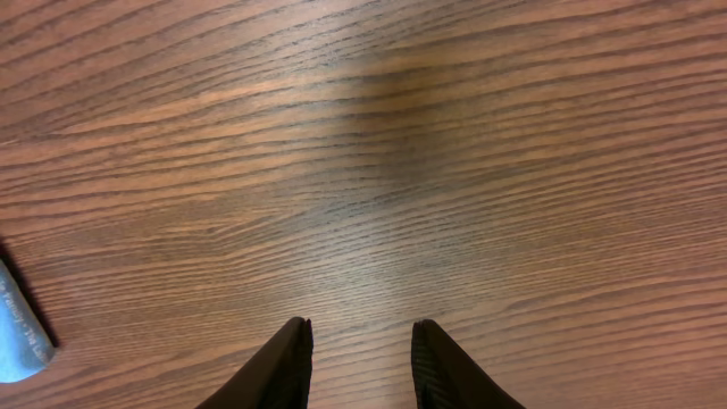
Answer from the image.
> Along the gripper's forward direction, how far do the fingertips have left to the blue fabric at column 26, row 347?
Still 10.9 centimetres.
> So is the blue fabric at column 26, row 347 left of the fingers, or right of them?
Left, as far as I can tell.
